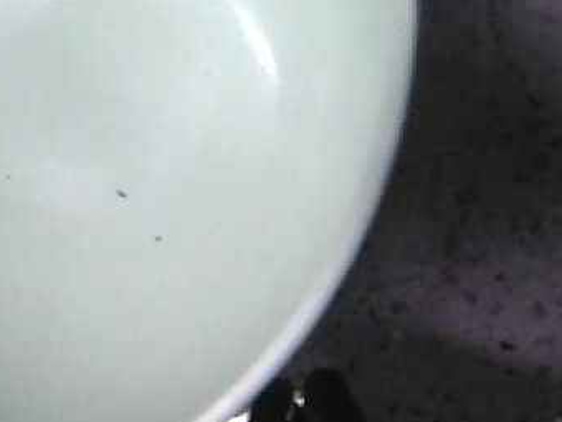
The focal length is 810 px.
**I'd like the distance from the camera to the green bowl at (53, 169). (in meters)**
0.166 m

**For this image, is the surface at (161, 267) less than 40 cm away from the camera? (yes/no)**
Yes

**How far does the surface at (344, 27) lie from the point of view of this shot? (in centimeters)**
13.0 cm

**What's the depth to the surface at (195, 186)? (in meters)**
0.158 m

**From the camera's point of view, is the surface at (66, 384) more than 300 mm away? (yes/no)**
No

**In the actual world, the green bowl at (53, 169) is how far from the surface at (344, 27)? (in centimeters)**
7.0 cm

